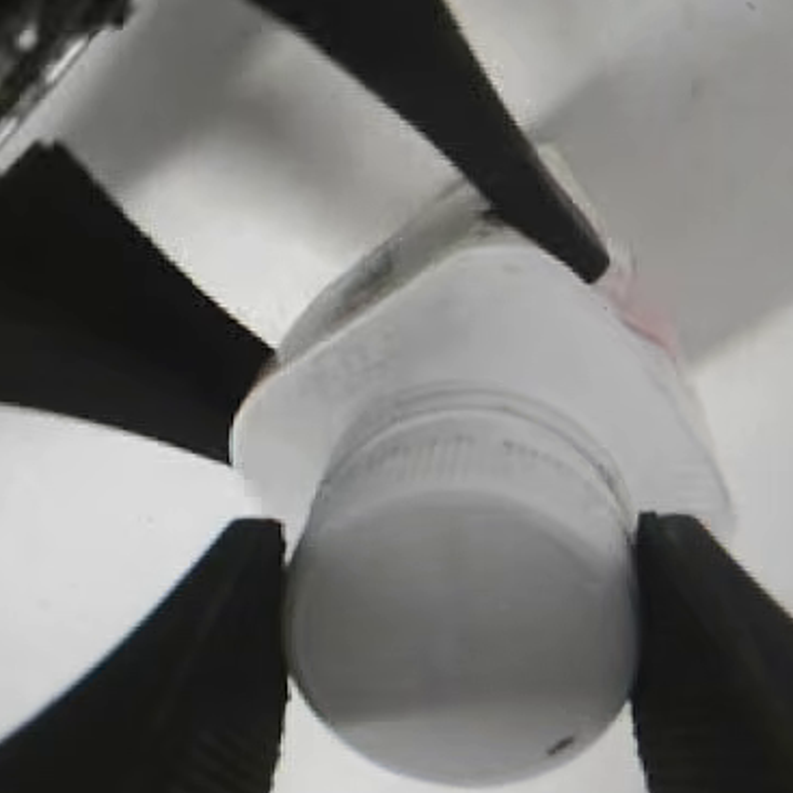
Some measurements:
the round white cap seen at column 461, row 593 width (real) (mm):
36
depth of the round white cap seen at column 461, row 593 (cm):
11
